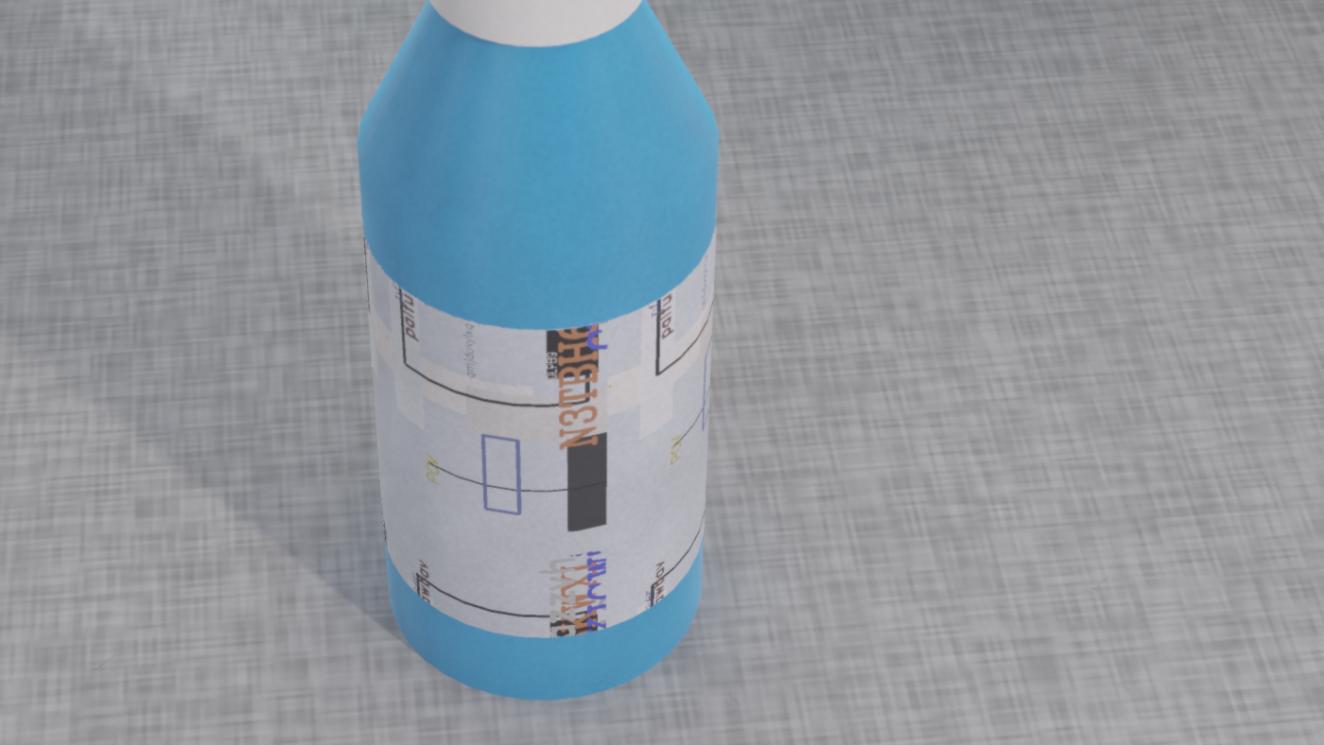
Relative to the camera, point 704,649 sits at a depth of 463 mm.
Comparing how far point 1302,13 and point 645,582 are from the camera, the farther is point 1302,13.
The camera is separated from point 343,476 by 490 mm.
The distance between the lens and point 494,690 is 455 mm.
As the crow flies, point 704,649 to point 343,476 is 71 mm.
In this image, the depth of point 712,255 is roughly 418 mm.
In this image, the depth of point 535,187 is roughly 388 mm.
